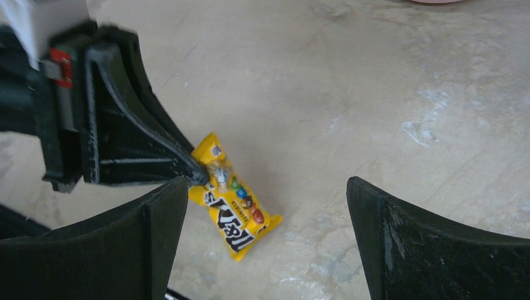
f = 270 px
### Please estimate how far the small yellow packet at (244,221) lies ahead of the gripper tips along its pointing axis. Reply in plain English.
21 mm along the approach axis.

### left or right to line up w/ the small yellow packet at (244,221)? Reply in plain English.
Going by the photo, left.

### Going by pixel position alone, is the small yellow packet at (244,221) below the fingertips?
Yes.

